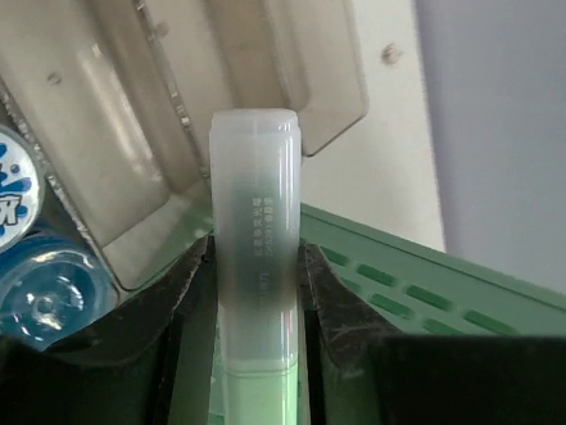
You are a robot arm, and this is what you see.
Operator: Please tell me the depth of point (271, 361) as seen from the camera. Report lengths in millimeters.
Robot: 145
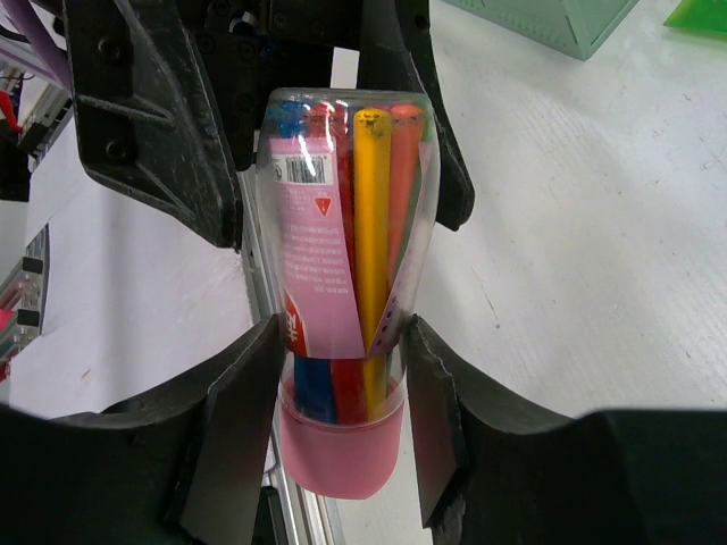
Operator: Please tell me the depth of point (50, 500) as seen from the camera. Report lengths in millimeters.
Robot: 43
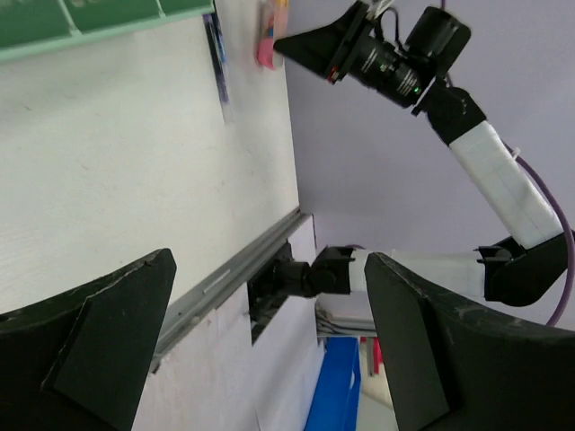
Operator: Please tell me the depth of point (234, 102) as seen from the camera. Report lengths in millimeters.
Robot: 520
